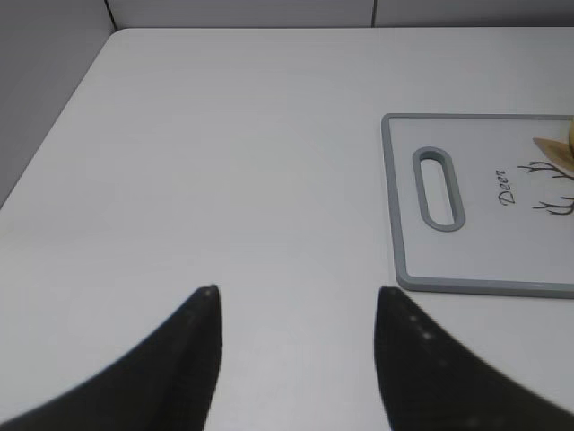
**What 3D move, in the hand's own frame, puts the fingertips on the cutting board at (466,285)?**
Move the gripper 14.5 cm to the right, 12.3 cm down and 22.2 cm forward.

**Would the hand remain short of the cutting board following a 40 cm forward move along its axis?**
no

